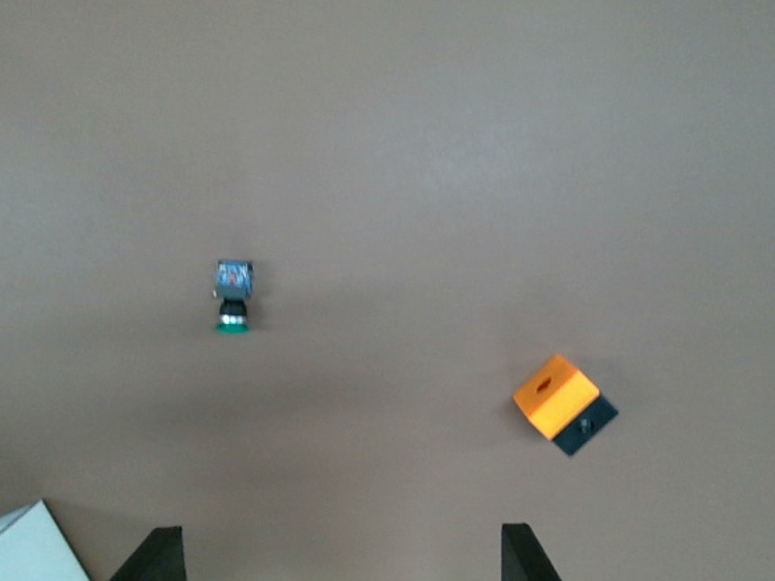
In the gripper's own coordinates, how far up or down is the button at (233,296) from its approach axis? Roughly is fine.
The up/down move of the end effector in its own frame that lines it up with the button at (233,296) is 5 centimeters up.
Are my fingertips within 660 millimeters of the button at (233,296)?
yes
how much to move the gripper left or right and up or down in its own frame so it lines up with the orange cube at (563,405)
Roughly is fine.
The gripper should go 20 centimeters to the right and 5 centimeters down.
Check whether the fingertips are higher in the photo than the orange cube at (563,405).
No.
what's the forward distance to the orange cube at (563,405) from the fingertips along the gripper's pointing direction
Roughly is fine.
38 centimeters forward.
